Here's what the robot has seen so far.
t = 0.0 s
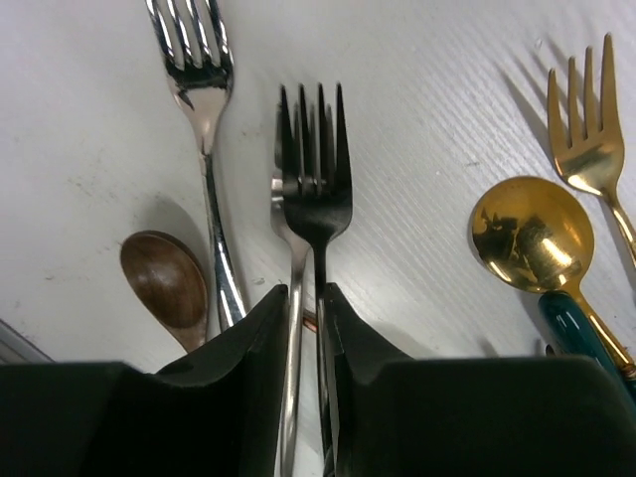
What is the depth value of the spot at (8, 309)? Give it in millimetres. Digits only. 192
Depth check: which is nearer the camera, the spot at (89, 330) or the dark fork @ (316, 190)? dark fork @ (316, 190)
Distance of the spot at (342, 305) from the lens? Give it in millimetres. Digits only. 116
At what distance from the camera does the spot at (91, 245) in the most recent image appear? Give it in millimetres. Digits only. 176
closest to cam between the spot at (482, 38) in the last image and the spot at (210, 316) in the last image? spot at (482, 38) in the last image
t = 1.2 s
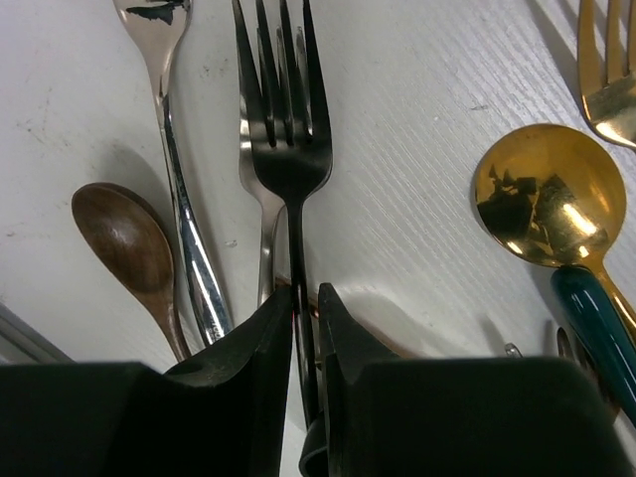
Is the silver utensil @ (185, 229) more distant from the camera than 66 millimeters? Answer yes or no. Yes
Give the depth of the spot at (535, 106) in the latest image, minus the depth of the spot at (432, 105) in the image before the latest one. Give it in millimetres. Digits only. -24
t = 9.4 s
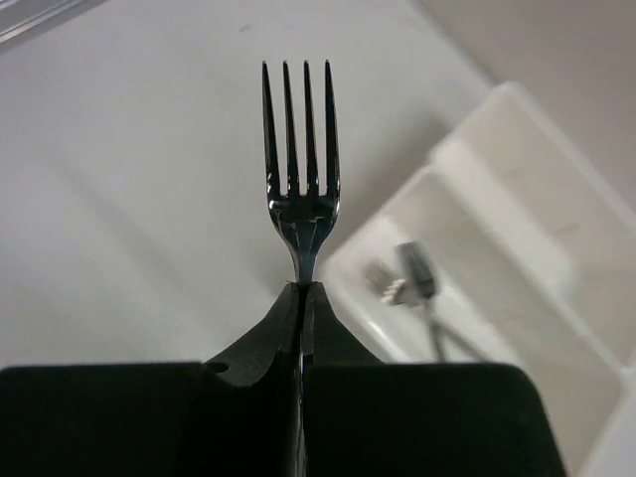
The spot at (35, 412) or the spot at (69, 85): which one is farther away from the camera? spot at (69, 85)
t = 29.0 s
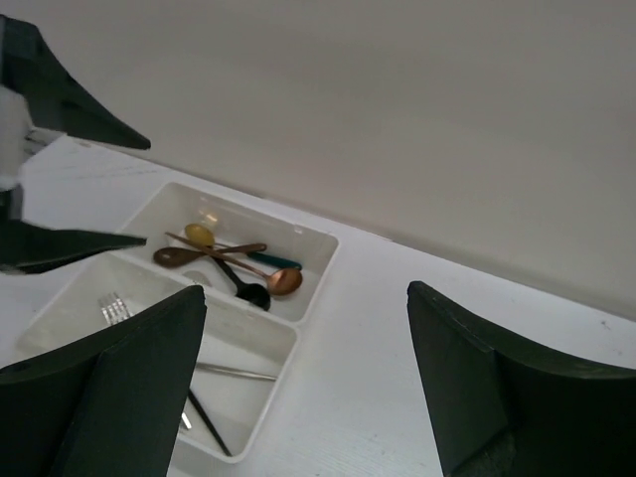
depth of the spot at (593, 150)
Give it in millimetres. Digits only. 419
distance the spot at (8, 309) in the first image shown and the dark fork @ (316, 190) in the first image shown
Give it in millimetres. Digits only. 167
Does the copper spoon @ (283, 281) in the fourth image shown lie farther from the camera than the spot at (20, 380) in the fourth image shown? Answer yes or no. Yes
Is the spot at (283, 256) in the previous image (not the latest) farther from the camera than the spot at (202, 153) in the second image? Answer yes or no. Yes
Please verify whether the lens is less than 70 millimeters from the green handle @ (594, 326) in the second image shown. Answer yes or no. No
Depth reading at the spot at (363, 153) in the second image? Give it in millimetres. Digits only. 133
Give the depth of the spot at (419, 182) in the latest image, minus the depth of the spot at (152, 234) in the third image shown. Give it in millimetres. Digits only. 191
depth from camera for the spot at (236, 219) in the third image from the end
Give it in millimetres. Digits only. 150
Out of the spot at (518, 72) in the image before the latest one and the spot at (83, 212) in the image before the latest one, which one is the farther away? spot at (518, 72) in the image before the latest one
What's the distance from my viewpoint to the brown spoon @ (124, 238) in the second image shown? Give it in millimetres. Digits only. 143
